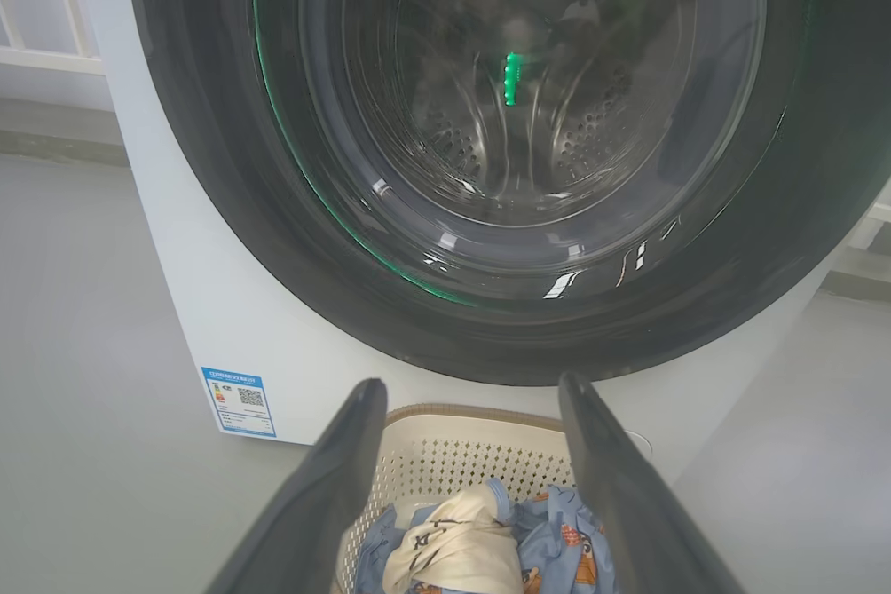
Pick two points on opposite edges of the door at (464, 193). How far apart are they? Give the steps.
Physical size ≈ 44.7 cm
Edge pixels: (207, 193), (876, 193)
Size in pixels = 876 - 207 = 669 px
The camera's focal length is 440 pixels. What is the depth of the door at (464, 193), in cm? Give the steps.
Depth = focal length * physical size / size in pixels = 440 * 44.7 / 669 = 29.4 cm
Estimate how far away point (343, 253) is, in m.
0.35
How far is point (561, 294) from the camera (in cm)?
36.2
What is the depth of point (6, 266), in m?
0.74
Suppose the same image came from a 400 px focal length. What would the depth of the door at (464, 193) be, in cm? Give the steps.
Depth = focal length * physical size / size in pixels = 400 * 44.7 / 669 = 26.7 cm
